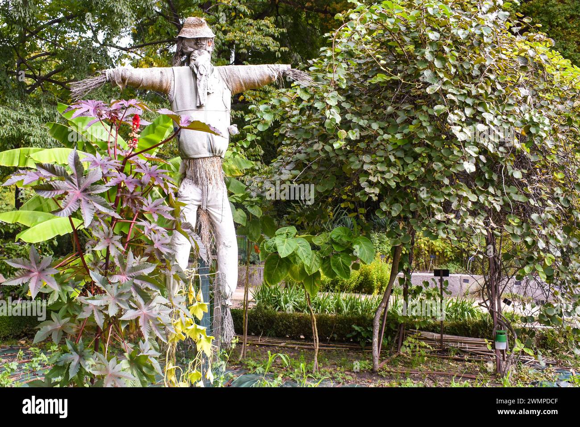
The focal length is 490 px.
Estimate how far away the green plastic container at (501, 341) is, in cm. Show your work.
Opposite edges: (500, 329), (500, 350)
Physical span ≈ 14.7 cm
Span in the image = 350 - 329 = 21 px
Depth = focal length * physical span / span in the image = 490 * 14.7 / 21 = 343.0 cm
